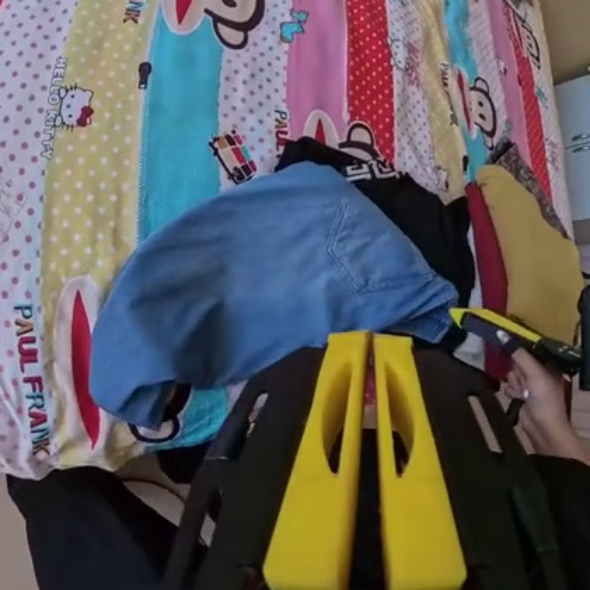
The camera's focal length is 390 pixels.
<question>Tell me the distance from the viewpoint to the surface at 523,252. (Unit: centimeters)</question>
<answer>Around 57.5 centimeters</answer>
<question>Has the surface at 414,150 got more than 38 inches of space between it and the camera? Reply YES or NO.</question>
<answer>NO</answer>
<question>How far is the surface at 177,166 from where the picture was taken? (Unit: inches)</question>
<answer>Around 19.1 inches</answer>
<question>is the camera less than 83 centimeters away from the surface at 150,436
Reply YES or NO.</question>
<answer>YES</answer>
